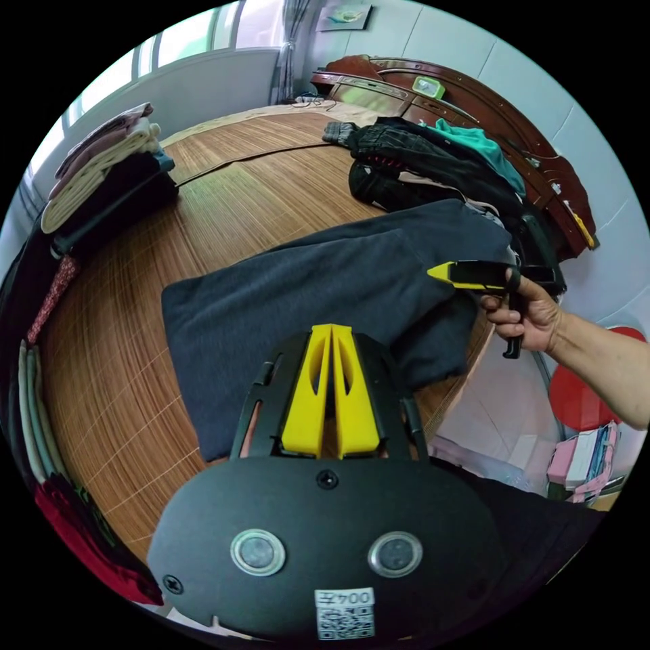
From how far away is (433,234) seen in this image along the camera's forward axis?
0.380m

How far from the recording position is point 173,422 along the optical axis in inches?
8.43

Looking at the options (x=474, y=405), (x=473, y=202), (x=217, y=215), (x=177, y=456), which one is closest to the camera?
(x=177, y=456)

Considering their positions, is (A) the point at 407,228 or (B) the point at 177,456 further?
(A) the point at 407,228

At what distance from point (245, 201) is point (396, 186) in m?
0.420

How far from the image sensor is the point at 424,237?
1.217ft

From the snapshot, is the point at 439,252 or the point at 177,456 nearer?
the point at 177,456

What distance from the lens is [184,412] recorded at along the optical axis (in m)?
0.224

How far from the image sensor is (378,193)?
42.2cm

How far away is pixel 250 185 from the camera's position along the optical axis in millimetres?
407

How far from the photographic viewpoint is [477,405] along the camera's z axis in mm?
997

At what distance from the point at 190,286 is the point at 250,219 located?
0.221 m

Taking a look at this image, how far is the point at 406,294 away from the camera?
10.60 inches

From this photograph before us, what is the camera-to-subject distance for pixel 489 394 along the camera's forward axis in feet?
3.415

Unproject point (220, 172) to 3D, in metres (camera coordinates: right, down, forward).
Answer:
(-0.334, -0.491, 0.414)

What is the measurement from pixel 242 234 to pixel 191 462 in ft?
1.393

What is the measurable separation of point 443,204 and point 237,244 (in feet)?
1.806

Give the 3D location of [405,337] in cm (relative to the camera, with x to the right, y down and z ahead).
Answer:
(11.2, 0.9, 26.4)

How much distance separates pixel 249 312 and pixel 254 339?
0.038 metres

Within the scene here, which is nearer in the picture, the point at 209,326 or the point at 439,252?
the point at 209,326

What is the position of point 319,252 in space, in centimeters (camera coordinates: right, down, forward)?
(-1.3, -12.1, 27.8)

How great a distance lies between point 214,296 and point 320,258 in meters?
0.163

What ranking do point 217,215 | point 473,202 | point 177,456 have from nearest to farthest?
point 177,456 → point 217,215 → point 473,202
